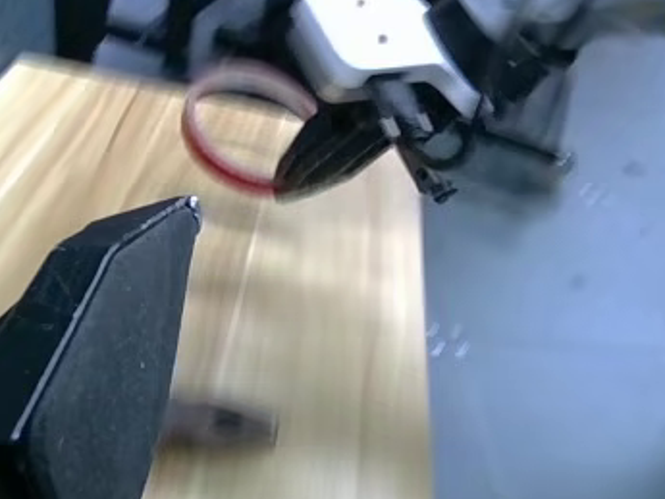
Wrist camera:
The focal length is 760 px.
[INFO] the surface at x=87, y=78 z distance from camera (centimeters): 52.1
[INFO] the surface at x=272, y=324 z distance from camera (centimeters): 36.7
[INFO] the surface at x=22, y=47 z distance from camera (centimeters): 52.6
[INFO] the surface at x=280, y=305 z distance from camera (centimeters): 37.8
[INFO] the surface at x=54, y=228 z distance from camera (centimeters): 39.8
